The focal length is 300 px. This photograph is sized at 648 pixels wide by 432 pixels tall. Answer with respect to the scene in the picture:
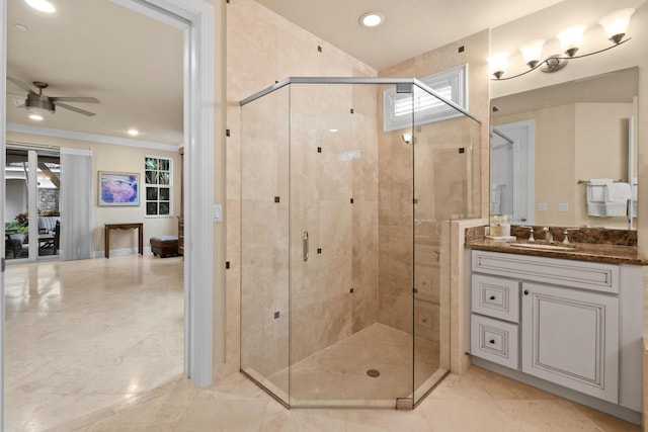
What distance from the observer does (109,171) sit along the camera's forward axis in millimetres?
6688

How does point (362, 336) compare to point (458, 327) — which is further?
point (362, 336)

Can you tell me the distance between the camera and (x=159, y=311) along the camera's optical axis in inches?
132

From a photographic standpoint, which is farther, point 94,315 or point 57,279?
point 57,279

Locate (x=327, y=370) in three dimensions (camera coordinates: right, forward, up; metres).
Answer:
(0.03, 2.14, -1.13)

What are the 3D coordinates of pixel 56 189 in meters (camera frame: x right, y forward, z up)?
(-5.75, 6.34, 0.57)

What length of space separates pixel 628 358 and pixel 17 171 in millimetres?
9007

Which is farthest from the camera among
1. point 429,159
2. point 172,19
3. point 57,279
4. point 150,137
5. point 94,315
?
point 150,137

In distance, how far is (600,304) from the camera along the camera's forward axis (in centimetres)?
168

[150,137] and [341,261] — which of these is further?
[150,137]

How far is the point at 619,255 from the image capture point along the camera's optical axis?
166 centimetres

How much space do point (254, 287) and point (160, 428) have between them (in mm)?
904

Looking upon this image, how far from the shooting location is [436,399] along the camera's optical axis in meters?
1.86

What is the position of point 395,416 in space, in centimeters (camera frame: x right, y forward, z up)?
(41, 170, -116)

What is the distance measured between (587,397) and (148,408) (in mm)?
2631

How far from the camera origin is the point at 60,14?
242 cm

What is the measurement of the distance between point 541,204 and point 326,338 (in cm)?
203

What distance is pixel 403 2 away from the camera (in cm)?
218

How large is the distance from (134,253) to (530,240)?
7852 mm

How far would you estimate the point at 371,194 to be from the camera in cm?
244

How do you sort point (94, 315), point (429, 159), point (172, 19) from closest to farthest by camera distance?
point (172, 19) < point (429, 159) < point (94, 315)

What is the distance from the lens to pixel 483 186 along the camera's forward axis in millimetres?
2592

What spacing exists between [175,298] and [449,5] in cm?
419
